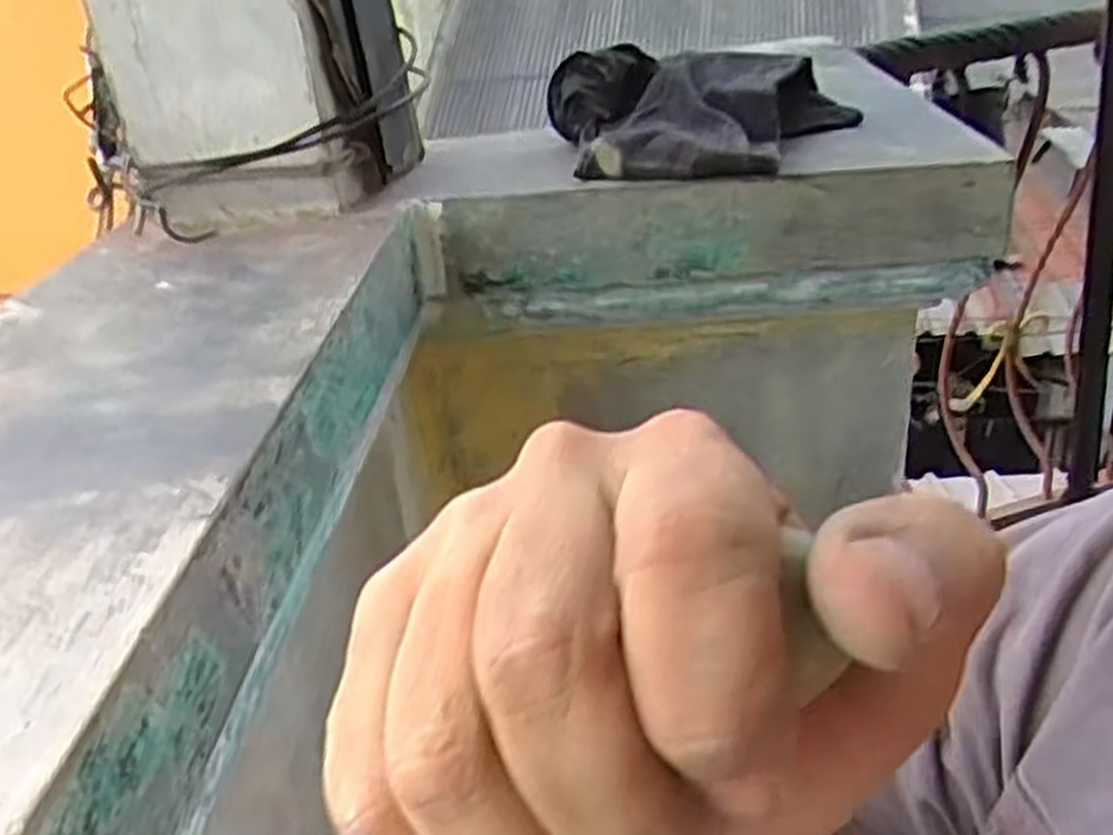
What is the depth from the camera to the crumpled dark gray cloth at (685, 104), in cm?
74.6
